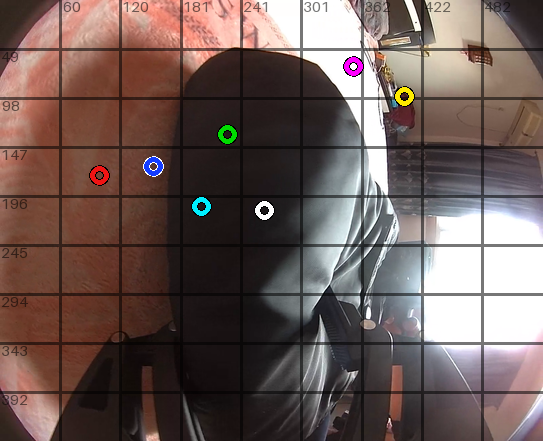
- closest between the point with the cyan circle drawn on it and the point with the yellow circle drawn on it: the point with the cyan circle drawn on it
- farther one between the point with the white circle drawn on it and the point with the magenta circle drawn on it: the point with the magenta circle drawn on it
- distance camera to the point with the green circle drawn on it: 3 inches
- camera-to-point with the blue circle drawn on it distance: 3 inches
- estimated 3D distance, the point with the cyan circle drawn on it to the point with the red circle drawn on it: 2 inches
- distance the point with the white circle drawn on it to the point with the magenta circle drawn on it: 22 inches
